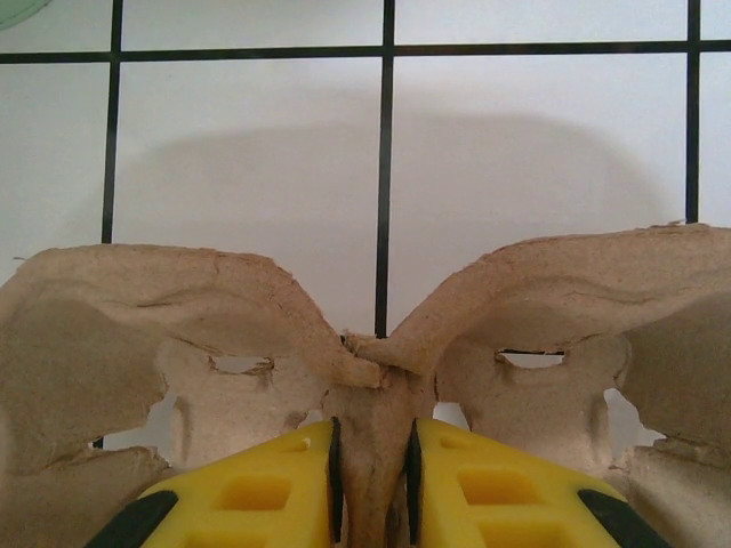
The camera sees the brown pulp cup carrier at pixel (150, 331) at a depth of 102 mm.
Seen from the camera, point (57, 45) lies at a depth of 165 mm.
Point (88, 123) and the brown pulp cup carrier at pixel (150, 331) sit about 106 mm from each other.
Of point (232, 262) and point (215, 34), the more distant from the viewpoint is point (215, 34).
